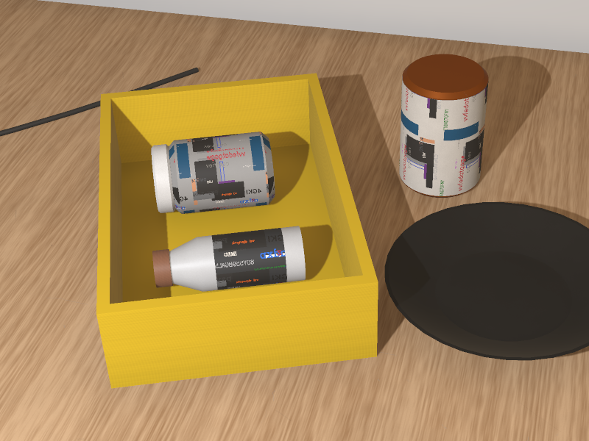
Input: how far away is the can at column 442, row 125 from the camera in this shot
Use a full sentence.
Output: The can at column 442, row 125 appears at a camera distance of 36 inches.
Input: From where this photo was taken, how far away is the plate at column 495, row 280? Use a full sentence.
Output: In this image, the depth of the plate at column 495, row 280 is roughly 34 inches.
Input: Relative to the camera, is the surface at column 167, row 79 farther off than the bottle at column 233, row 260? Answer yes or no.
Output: yes
